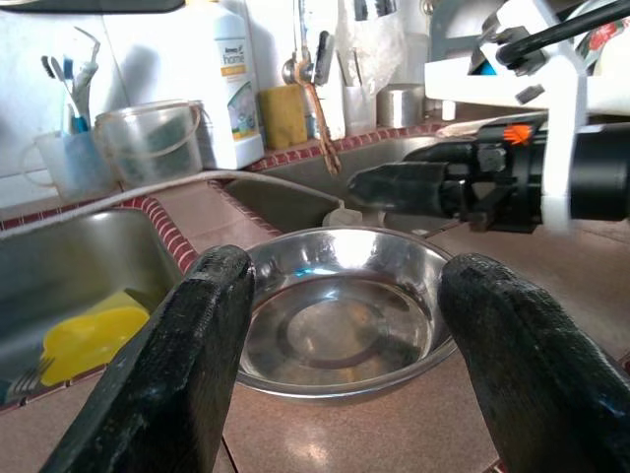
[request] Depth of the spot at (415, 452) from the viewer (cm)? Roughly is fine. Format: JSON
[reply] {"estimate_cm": 15}
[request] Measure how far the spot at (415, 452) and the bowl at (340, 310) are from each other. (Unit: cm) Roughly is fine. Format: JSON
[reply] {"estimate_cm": 10}
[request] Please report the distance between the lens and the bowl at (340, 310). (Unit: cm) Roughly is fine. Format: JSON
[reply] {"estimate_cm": 24}
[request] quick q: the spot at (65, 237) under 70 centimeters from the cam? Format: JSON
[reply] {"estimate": true}
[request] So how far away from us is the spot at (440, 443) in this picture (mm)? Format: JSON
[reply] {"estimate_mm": 154}
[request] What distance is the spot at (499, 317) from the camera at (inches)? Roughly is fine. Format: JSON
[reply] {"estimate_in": 3}
